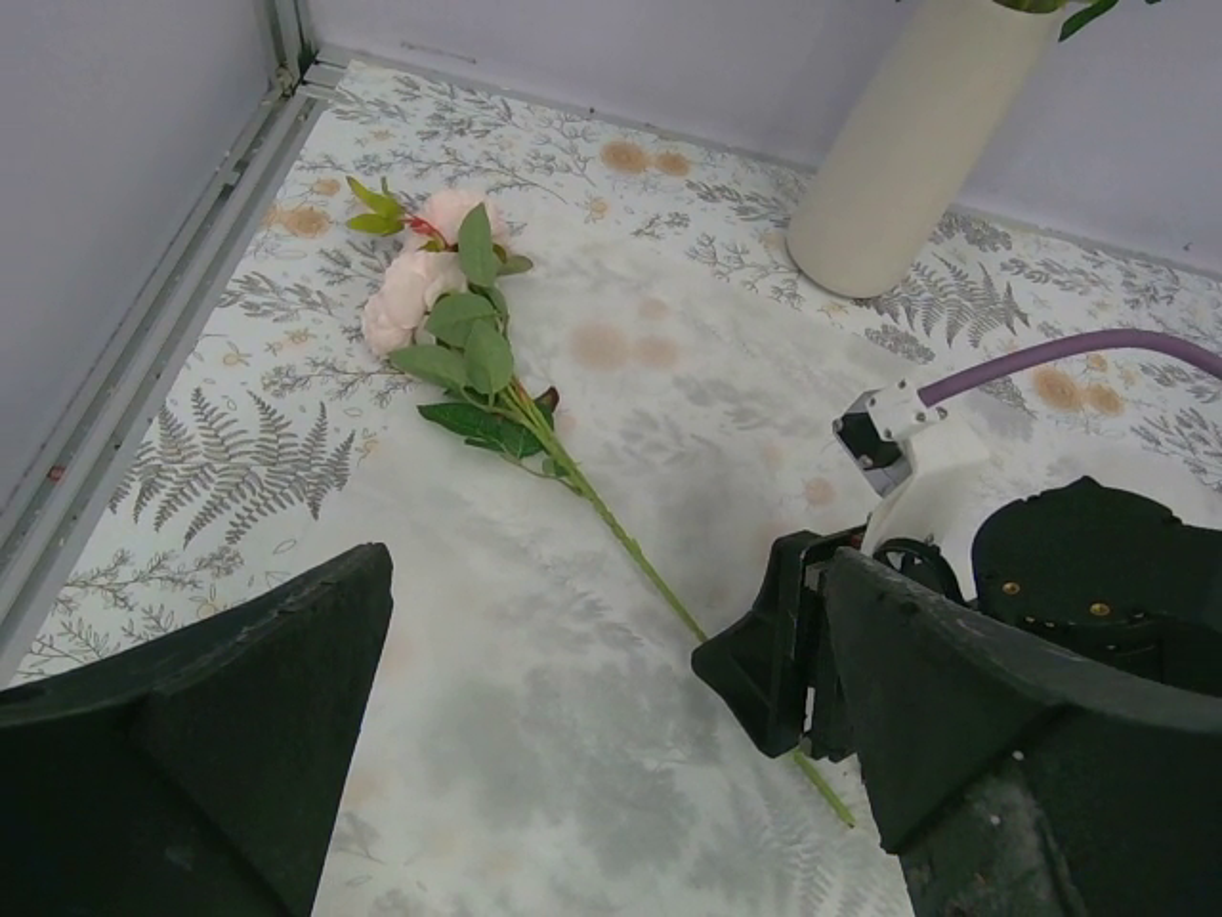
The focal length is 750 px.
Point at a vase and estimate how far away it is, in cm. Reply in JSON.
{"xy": [944, 86], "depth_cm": 43.3}
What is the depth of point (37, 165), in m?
0.392
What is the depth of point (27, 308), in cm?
40.6
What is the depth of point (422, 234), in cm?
46.8
